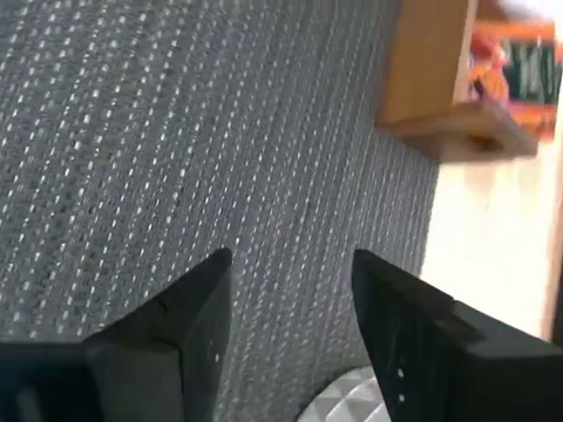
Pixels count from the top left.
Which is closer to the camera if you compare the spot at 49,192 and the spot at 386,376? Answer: the spot at 386,376
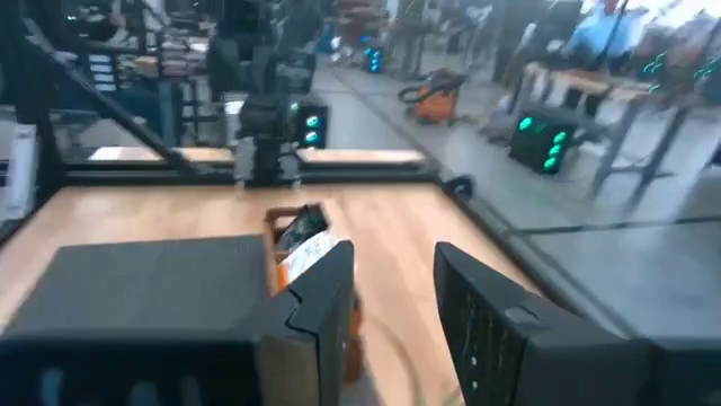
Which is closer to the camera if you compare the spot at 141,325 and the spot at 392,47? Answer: the spot at 141,325
